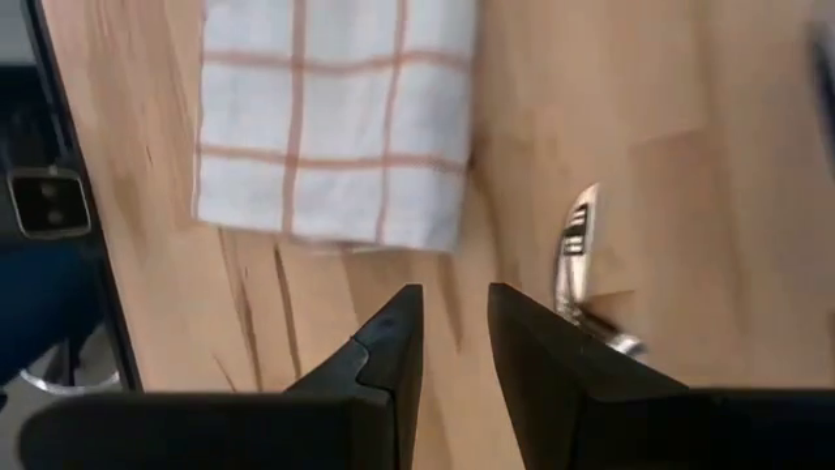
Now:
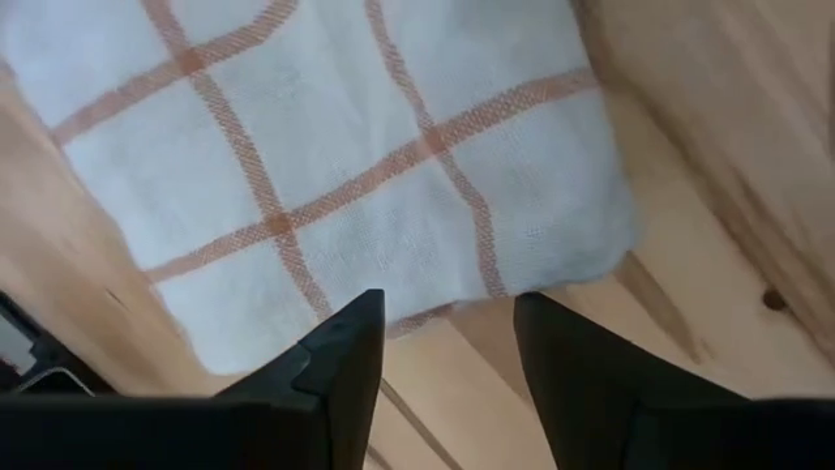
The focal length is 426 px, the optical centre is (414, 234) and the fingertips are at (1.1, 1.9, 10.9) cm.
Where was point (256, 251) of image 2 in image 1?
[273, 167]
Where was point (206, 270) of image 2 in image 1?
[240, 163]
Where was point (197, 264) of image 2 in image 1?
[238, 156]
